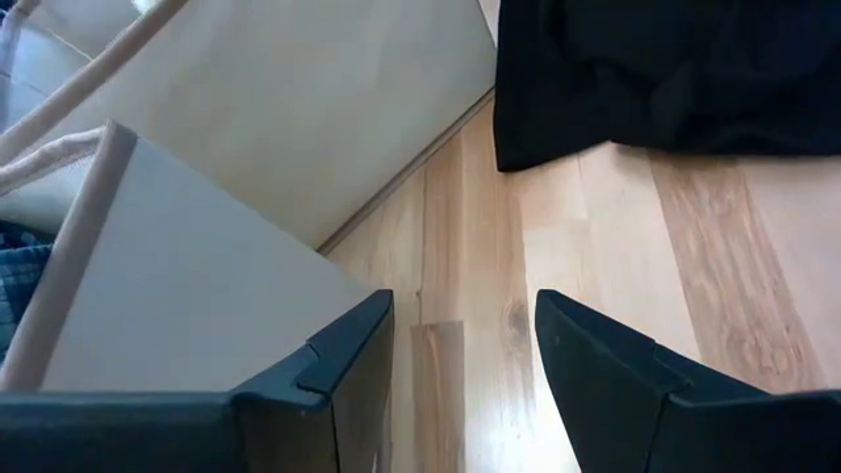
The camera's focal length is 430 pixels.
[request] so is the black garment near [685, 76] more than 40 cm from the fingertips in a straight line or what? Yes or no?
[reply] No.
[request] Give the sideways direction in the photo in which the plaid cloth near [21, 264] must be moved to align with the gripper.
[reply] Right.
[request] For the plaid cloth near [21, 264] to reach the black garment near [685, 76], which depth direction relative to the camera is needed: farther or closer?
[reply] Farther.
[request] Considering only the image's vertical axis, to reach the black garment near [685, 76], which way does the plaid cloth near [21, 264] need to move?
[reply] Up.
